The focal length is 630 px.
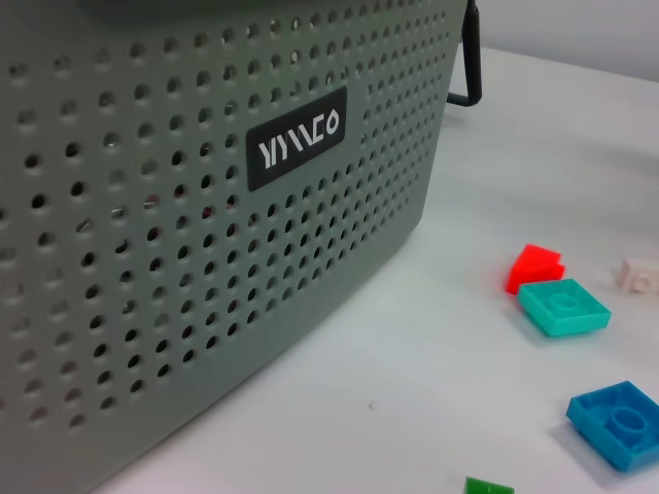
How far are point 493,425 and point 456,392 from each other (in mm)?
21

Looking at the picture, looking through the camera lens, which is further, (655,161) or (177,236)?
(655,161)

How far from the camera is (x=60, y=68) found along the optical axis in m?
0.140

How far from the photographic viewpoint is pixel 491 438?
0.245 meters

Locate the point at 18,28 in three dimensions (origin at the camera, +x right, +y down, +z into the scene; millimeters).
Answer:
(-62, -46, 129)

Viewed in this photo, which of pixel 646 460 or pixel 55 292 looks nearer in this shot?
pixel 55 292

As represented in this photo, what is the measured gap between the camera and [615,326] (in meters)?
0.317

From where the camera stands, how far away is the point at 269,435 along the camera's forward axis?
0.239 m

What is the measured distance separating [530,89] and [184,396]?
60.5 cm

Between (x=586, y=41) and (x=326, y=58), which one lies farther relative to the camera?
(x=586, y=41)

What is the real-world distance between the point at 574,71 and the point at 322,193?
26.04 inches

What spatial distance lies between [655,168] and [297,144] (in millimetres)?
410

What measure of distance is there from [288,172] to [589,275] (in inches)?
8.59

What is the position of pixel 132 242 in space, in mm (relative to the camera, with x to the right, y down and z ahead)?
(-53, -2, 175)

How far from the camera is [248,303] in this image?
0.229 m

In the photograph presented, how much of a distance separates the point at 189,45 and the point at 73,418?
0.110 metres

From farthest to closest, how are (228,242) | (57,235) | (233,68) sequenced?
1. (228,242)
2. (233,68)
3. (57,235)

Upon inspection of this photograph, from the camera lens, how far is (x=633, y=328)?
0.317 meters

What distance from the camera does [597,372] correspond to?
0.934ft

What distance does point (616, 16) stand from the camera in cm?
81.4

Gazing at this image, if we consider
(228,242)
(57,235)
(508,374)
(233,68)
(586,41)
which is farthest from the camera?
(586,41)

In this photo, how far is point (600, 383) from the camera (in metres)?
0.278

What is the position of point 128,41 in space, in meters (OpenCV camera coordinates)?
(-0.046, -0.050, 0.150)
